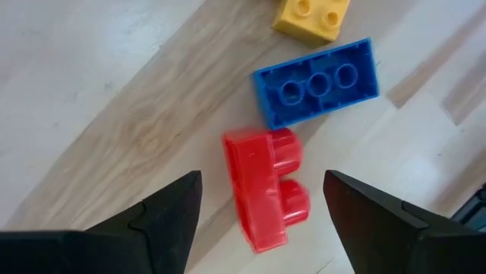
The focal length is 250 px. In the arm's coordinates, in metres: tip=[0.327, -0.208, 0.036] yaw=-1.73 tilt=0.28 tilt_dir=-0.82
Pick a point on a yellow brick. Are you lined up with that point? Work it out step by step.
Yellow brick: pixel (311, 17)
Going straight down, the gripper lands at: (259, 173)
Offset right in the image ≈ 0.028 m
Offset up in the image ≈ 0.078 m
Image right, in the arm's axes = (cos(yaw), sin(yaw)) = (cos(-1.73), sin(-1.73)) = (-0.159, -0.987)
Image up, in the arm's axes = (-sin(yaw), cos(yaw)) = (0.987, -0.159)
Move = offset right * image right + offset up * image up = 0.028 * (-0.159, -0.987) + 0.078 * (0.987, -0.159) = (0.073, -0.040) m
New position = tip + move = (0.327, -0.208) + (0.073, -0.040) = (0.400, -0.248) m
Length of the move = sqrt(0.073^2 + (-0.040)^2) = 0.083 m
Lined up (within 0.02 m)? 0.083 >= 0.02, so no
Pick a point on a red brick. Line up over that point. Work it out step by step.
Red brick: pixel (267, 186)
Going straight down, the gripper lands at: (259, 173)
Offset right in the image ≈ 0.004 m
Offset up in the image ≈ -0.007 m
Image right, in the arm's axes = (cos(yaw), sin(yaw)) = (cos(-1.73), sin(-1.73)) = (-0.159, -0.987)
Image up, in the arm's axes = (-sin(yaw), cos(yaw)) = (0.987, -0.159)
Move = offset right * image right + offset up * image up = 0.004 * (-0.159, -0.987) + (-0.007) * (0.987, -0.159) = (-0.008, -0.003) m
New position = tip + move = (0.327, -0.208) + (-0.008, -0.003) = (0.319, -0.211) m
Length of the move = sqrt((-0.008)^2 + (-0.003)^2) = 0.009 m
Already lined up (within 0.02 m)? 0.009 < 0.02, so yes
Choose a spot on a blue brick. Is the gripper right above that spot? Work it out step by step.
Blue brick: pixel (319, 80)
Going straight down, the gripper lands at: (259, 173)
Offset right in the image ≈ 0.035 m
Offset up in the image ≈ 0.047 m
Image right, in the arm's axes = (cos(yaw), sin(yaw)) = (cos(-1.73), sin(-1.73)) = (-0.159, -0.987)
Image up, in the arm's axes = (-sin(yaw), cos(yaw)) = (0.987, -0.159)
Move = offset right * image right + offset up * image up = 0.035 * (-0.159, -0.987) + 0.047 * (0.987, -0.159) = (0.041, -0.042) m
New position = tip + move = (0.327, -0.208) + (0.041, -0.042) = (0.368, -0.250) m
Length of the move = sqrt(0.041^2 + (-0.042)^2) = 0.059 m
Lined up (within 0.02 m)? 0.059 >= 0.02, so no
